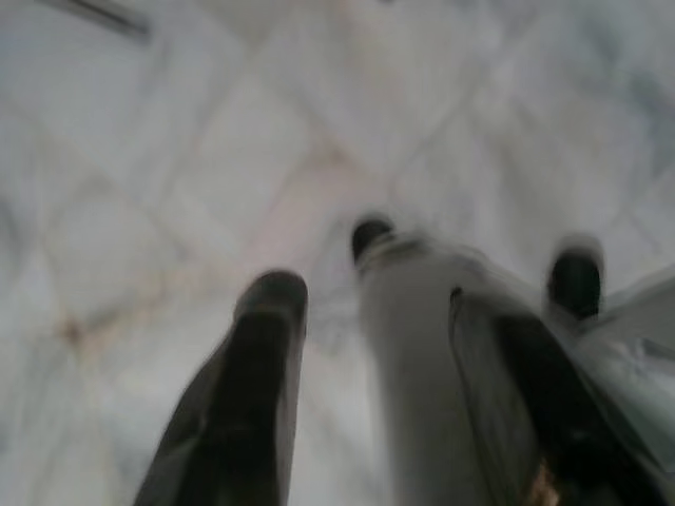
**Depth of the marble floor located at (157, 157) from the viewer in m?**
0.633m

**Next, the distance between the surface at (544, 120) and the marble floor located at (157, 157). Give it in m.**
0.569m

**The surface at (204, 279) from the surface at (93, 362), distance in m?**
0.218m

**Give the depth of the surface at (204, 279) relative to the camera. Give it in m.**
0.646m

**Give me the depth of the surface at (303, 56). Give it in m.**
0.617m

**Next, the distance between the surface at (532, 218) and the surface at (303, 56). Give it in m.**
0.409m

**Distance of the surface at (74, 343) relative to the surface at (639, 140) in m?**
0.901m

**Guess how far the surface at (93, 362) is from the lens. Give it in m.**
0.658m

